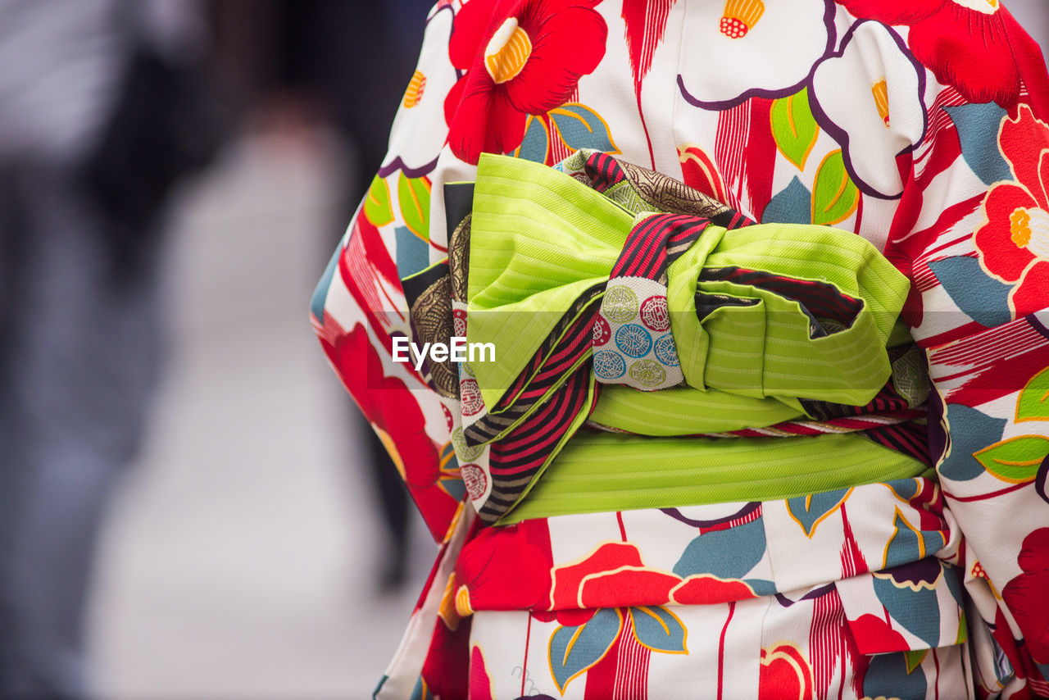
measured depth of the obi bow at pixel (644, 315)	935 mm
3D distance between the obi bow at pixel (644, 315) and the spot at (628, 311)	10 mm
camera depth of the spot at (421, 148)	1044 mm
the spot at (709, 425) distance from the spot at (421, 148)	276 mm
distance from camera to the spot at (628, 311)	936 mm
depth to the spot at (709, 425)	956 mm
depth to the spot at (537, 152)	1002 mm
